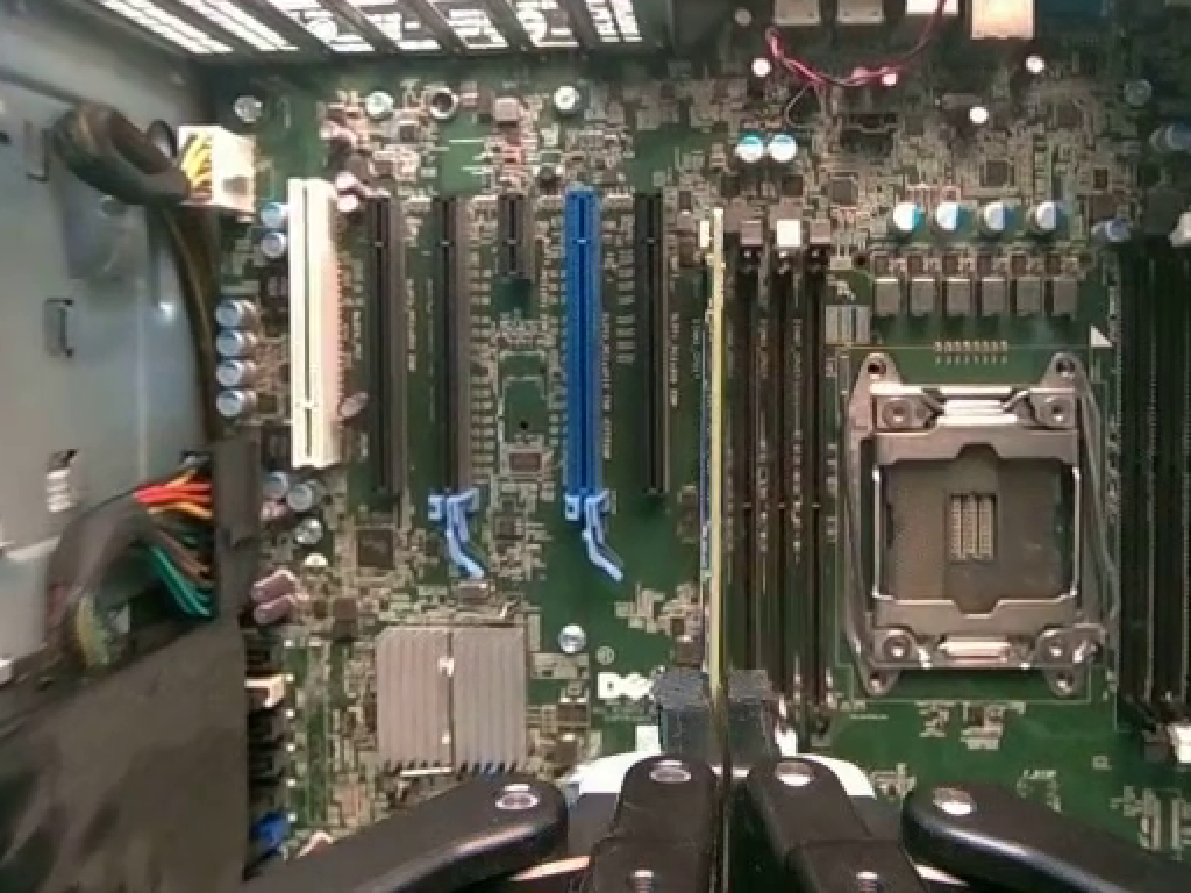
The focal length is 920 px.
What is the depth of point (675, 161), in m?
0.280
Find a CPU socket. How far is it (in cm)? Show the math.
Location: (968, 498)
Edges: (973, 387), (973, 668)
Size in pixels = 668 - 387 = 281 px
True size ≈ 8.4 cm
Depth = focal length * true size / size in pixels = 920 * 8.4 / 281 = 27.5 cm
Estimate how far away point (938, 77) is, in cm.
27.5
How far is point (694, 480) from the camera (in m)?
0.280
